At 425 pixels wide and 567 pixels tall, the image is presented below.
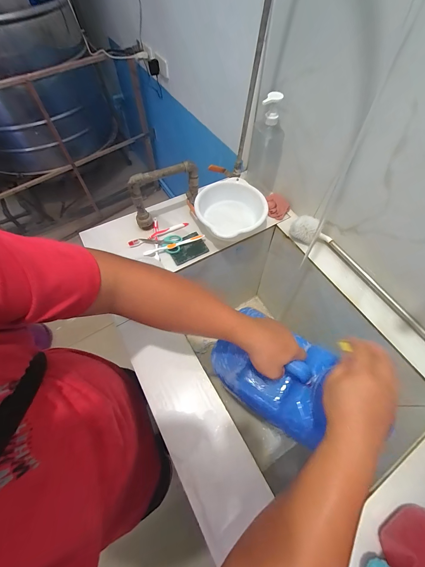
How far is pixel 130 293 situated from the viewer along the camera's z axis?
32.1cm

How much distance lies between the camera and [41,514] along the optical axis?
0.225 metres

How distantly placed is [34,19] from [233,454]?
1.912m

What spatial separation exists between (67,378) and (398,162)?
0.695 metres

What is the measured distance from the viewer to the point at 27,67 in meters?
1.132

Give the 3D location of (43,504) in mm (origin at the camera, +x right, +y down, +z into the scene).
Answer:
(-162, 211, 234)

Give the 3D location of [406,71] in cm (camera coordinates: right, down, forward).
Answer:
(30.6, -33.4, 35.0)

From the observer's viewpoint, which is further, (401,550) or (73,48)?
(73,48)

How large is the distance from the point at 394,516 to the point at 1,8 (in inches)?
85.76

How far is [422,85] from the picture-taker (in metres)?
0.352

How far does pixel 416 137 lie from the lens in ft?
1.317

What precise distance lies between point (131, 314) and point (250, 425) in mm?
679

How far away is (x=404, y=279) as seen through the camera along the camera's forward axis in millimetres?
521

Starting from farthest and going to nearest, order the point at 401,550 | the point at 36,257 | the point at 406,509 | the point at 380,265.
the point at 380,265 → the point at 406,509 → the point at 401,550 → the point at 36,257

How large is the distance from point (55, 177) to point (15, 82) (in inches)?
21.56

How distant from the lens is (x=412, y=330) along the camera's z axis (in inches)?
21.25

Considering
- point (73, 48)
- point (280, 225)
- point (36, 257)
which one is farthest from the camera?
point (73, 48)

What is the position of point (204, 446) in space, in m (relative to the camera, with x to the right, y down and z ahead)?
(-0.015, 0.306, 0.450)

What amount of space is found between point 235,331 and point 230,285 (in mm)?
491

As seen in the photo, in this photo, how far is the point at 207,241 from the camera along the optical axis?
2.241 feet

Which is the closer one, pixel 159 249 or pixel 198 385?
pixel 198 385

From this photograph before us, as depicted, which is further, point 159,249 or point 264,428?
point 264,428

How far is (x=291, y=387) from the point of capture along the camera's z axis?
444 millimetres
